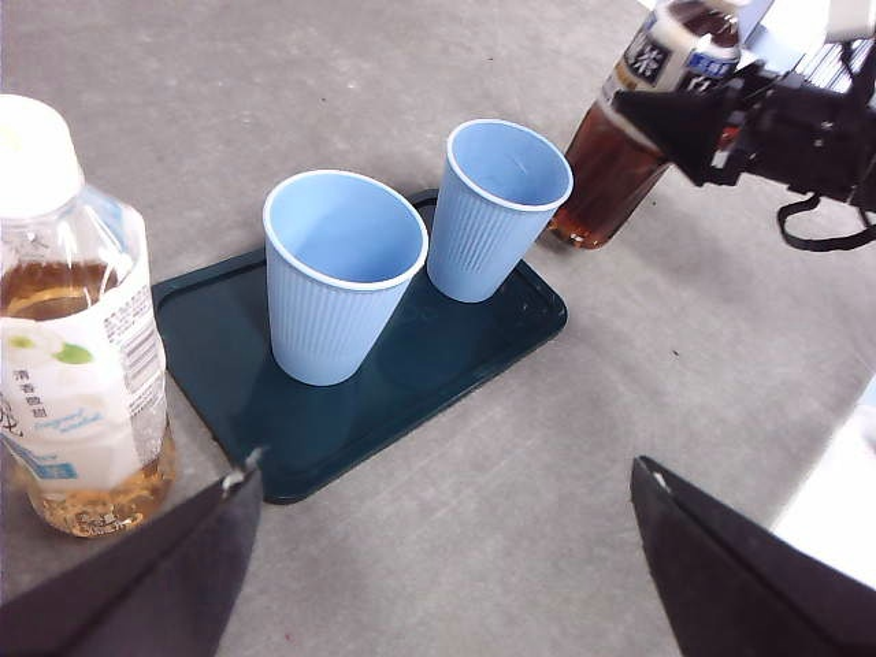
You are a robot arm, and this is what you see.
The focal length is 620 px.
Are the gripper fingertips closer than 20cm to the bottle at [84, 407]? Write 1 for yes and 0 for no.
1

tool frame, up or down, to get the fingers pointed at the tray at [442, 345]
down

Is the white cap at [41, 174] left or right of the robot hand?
left

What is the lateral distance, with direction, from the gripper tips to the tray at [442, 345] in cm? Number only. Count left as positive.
+0.5

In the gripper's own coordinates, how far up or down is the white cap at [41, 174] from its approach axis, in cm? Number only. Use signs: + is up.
+5.2

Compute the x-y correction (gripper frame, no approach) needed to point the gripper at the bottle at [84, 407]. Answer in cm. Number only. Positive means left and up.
(+12.4, -2.8)

